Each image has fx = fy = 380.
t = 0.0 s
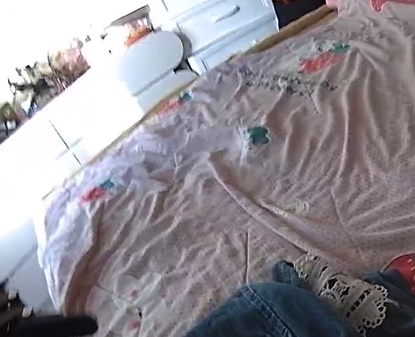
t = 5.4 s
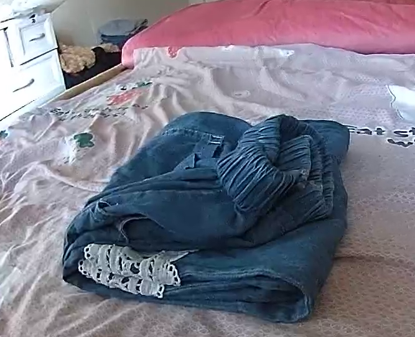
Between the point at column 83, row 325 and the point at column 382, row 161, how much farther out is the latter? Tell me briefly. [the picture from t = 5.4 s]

The point at column 382, row 161 is 0.3 feet farther back.

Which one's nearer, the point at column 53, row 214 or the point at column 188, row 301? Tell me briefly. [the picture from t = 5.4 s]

The point at column 188, row 301, it seems.

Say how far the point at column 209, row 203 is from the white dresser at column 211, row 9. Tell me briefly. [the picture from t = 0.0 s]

The distance is about 4.6 feet.

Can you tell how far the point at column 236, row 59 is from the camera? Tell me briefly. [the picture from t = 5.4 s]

The depth is 2.6 feet.

